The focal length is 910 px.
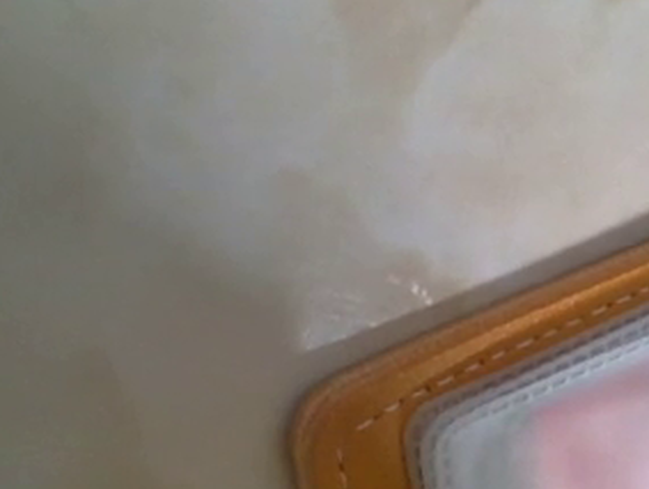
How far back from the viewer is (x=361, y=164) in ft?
0.24

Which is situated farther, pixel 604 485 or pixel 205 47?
pixel 604 485

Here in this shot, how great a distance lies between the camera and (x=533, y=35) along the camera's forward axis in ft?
0.25

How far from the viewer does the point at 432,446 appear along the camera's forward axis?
0.255 feet

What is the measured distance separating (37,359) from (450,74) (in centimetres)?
3.8

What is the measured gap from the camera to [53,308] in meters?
0.06

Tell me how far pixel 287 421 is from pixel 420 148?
2.5cm

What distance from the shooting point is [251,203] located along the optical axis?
6.9 centimetres

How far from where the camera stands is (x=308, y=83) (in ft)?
0.22

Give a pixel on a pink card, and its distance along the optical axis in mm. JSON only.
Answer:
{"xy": [606, 458], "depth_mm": 87}

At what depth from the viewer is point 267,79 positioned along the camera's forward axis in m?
0.07

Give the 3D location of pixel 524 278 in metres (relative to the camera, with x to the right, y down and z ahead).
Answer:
(0.019, 0.003, 0.084)

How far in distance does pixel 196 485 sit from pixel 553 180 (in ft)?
0.14

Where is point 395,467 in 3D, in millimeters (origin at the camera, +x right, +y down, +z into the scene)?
(6, 20, 79)

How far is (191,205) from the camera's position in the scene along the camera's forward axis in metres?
0.07

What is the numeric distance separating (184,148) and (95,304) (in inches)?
0.49

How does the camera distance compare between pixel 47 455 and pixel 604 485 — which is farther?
pixel 604 485
